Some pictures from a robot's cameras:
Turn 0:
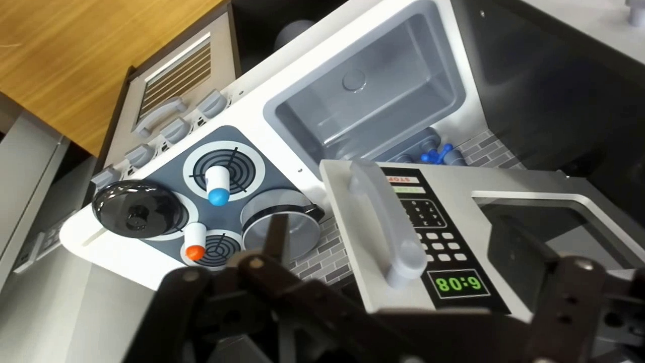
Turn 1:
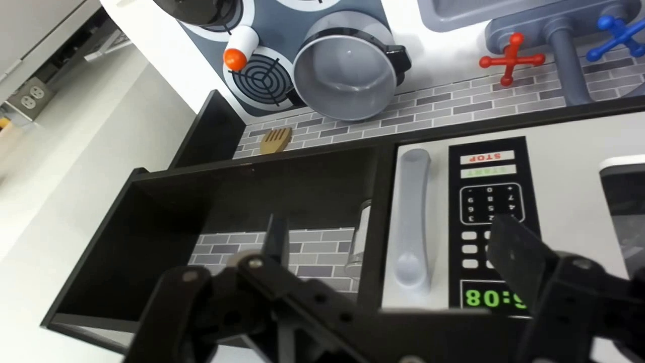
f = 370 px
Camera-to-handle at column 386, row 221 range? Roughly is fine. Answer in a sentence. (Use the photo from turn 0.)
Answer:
The handle at column 386, row 221 appears at a camera distance of 22 centimeters.
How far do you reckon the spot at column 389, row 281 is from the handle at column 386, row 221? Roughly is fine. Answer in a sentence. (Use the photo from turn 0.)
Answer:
The distance of the spot at column 389, row 281 from the handle at column 386, row 221 is about 3 centimeters.
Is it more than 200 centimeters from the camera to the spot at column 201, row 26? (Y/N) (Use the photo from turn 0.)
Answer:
N.
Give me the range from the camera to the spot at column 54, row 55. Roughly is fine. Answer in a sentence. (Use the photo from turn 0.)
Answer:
The range from the camera to the spot at column 54, row 55 is 88 centimeters.
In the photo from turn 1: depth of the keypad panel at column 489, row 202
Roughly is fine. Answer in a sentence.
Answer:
In camera coordinates, the keypad panel at column 489, row 202 has a depth of 23 centimeters.
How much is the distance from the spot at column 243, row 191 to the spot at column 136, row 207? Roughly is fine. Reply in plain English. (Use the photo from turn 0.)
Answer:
Straight-line distance, the spot at column 243, row 191 to the spot at column 136, row 207: 15 centimeters.
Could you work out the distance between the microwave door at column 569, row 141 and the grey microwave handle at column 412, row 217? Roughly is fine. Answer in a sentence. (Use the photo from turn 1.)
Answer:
Between the microwave door at column 569, row 141 and the grey microwave handle at column 412, row 217, the distance is 11 centimeters.
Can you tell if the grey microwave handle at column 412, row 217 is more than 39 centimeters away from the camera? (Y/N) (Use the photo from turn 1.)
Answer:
N.
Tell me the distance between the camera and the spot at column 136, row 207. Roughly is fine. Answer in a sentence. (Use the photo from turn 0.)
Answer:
From the lens, the spot at column 136, row 207 is about 54 centimeters away.
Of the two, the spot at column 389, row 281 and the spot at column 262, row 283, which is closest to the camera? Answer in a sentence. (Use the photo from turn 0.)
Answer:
Of the spot at column 262, row 283 and the spot at column 389, row 281, the one nearer the lens is the spot at column 262, row 283.
